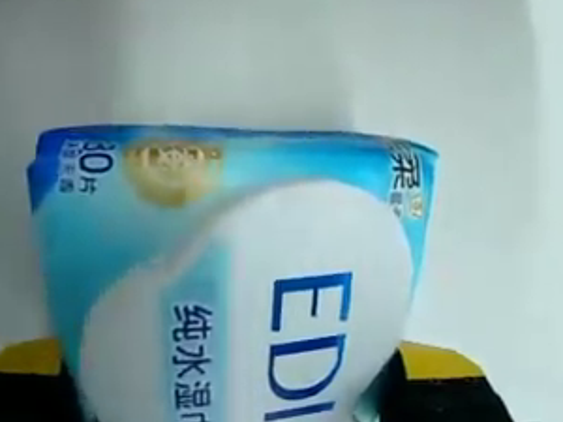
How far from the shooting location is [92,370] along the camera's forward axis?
0.214 feet

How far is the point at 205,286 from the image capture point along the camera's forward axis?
6.6 cm

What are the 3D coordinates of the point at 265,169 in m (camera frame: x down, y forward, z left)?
(-0.008, 0.072, 0.003)

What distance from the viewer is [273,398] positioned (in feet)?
0.247

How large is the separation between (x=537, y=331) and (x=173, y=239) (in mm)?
253

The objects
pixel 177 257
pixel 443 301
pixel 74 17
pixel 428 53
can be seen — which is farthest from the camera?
pixel 443 301

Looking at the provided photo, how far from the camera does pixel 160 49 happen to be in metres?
0.112

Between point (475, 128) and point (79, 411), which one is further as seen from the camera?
point (475, 128)

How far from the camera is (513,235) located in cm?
18.2

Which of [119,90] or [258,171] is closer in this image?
[258,171]

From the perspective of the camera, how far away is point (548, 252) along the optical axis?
0.198 metres

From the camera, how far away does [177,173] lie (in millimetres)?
67

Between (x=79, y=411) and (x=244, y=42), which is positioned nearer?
(x=79, y=411)

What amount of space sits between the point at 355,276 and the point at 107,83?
92 millimetres

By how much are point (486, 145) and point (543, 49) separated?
0.075 metres

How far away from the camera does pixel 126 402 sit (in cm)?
6.7

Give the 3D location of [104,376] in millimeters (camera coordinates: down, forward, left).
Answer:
(33, 65, 32)

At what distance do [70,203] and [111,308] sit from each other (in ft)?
0.066

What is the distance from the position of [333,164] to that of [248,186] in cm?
1.8

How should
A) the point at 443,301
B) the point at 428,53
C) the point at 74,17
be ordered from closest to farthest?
the point at 74,17 < the point at 428,53 < the point at 443,301

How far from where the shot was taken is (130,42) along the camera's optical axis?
109 mm

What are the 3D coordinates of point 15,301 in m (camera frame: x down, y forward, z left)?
(0.035, 0.113, 0.090)

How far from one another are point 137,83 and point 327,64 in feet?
0.213
